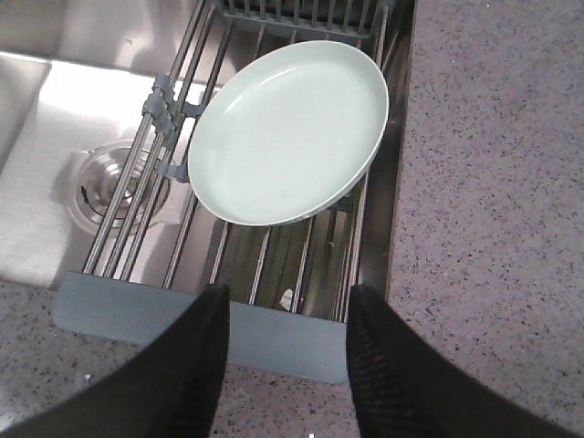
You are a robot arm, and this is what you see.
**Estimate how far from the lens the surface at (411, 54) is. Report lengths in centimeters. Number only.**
39.7

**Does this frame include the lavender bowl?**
no

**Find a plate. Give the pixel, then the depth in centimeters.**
(292, 127), 40.1 cm

